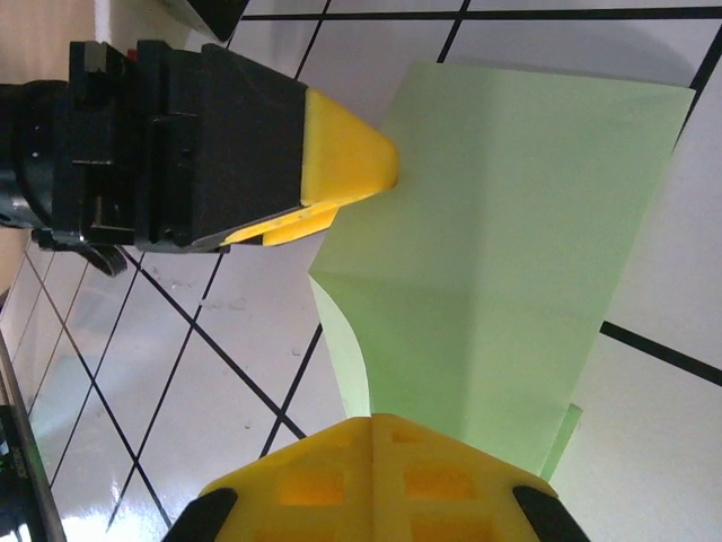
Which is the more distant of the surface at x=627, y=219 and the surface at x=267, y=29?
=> The surface at x=267, y=29 is the farther one.
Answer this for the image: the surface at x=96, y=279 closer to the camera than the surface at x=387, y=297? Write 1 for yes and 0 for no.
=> 0
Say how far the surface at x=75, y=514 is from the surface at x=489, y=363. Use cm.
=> roughly 34.5cm
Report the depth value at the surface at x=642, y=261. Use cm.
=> 13.2cm.
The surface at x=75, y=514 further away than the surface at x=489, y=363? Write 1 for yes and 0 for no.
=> 1
